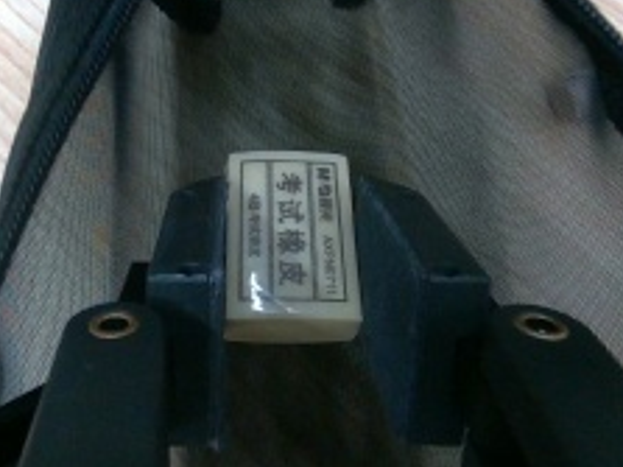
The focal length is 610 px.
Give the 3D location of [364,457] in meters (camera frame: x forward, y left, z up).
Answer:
(0.141, -0.011, -0.050)

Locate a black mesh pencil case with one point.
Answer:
[423,79]

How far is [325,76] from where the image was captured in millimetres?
157

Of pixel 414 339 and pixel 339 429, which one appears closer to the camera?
pixel 414 339

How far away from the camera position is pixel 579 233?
6.12 inches

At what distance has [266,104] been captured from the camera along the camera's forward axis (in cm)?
15.5

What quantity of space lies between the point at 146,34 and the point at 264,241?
0.264 feet

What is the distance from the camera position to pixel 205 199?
0.095 metres

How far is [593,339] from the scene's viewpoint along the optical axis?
74mm

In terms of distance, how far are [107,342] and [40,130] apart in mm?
29

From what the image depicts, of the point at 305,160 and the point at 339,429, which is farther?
the point at 339,429

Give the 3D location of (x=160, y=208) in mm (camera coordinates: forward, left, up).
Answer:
(145, 37, 6)

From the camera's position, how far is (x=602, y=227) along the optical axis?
0.156 metres

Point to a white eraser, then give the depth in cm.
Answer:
[289,236], 10.1 cm

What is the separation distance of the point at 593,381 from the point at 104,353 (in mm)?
51

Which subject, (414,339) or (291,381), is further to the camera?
(291,381)

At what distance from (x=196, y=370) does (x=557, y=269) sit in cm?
10.6

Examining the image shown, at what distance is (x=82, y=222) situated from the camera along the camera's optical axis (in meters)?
0.137

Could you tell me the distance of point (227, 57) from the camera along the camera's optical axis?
0.156m
